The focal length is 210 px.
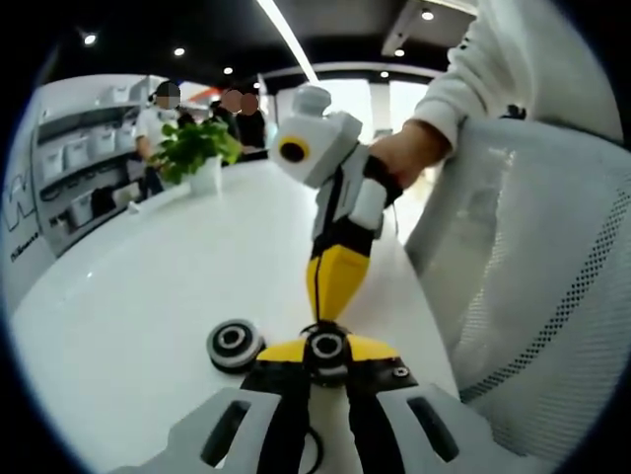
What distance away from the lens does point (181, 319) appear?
0.16m

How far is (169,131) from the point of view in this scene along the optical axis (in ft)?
1.76

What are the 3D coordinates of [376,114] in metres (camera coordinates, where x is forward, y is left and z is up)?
(4.206, -1.288, 3.061)

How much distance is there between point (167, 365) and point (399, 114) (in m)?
5.48

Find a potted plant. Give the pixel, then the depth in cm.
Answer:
(192, 148), 56.7 cm

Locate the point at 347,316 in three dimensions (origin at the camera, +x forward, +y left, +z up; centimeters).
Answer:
(16.5, -2.1, -6.1)

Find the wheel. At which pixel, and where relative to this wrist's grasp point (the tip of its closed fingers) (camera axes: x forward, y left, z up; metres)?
(325, 344), offset (0.009, 0.001, -0.007)

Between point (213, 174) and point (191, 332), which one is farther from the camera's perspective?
point (213, 174)

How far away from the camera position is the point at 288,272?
0.23m

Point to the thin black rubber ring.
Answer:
(317, 324)

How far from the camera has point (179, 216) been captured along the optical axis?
47.2 cm

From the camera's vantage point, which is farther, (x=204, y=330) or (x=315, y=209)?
(x=315, y=209)

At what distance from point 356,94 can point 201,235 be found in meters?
5.20

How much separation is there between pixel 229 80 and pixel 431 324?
5053mm

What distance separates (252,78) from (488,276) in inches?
202.21

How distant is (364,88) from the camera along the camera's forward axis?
3947 millimetres

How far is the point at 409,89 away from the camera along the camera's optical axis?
376.4cm

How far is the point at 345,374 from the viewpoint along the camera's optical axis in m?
0.10

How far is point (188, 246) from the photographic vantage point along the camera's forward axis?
11.93 inches

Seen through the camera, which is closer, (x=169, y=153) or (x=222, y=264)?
(x=222, y=264)

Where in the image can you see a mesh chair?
(532, 297)
